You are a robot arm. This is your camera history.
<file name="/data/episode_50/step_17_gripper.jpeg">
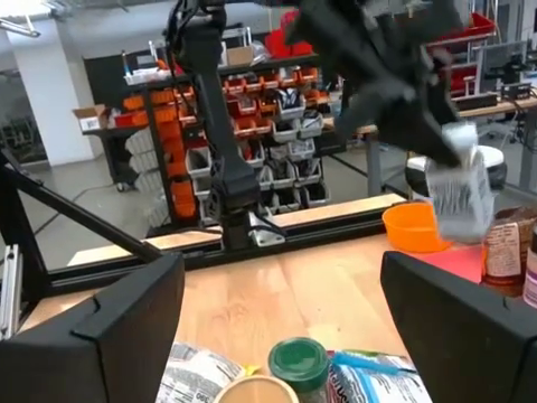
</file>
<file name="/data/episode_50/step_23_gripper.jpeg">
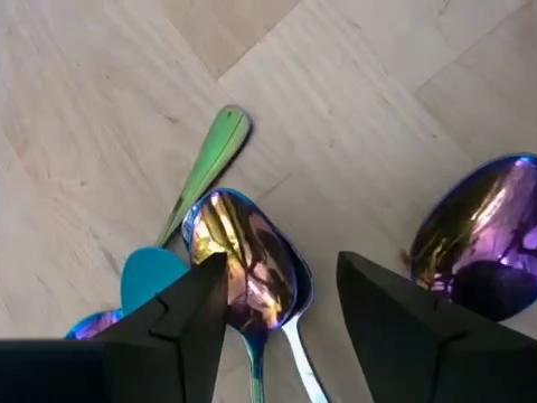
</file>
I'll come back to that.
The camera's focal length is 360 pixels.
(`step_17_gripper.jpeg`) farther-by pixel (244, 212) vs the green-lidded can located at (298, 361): 38cm
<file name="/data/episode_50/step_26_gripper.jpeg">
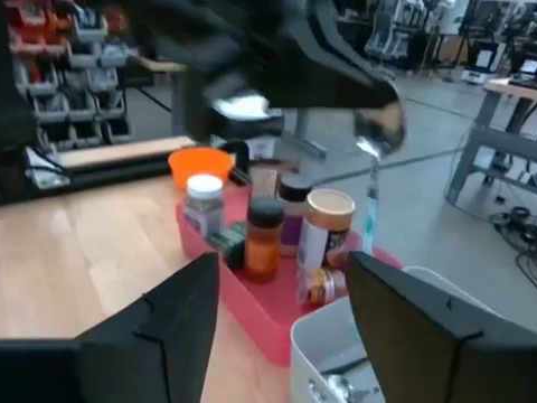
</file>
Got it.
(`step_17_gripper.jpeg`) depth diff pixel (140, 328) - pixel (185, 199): -270cm
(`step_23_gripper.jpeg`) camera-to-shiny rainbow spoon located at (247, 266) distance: 11cm
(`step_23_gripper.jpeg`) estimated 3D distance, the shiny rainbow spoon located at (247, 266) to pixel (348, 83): 7cm
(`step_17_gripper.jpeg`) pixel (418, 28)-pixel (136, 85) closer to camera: pixel (418, 28)
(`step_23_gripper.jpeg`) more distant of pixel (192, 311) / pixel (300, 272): pixel (300, 272)
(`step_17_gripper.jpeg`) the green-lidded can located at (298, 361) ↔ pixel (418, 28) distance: 29cm
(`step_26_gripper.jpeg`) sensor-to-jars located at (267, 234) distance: 43cm
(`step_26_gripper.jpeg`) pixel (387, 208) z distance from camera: 249cm
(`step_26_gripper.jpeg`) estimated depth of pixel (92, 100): 207cm
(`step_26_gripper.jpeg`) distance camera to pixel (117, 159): 71cm
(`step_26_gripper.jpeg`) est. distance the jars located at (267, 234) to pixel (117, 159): 43cm
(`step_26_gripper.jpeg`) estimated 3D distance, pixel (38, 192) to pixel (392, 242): 193cm
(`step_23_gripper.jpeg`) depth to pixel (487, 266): 10cm
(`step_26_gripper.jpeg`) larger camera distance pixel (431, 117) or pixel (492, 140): pixel (431, 117)
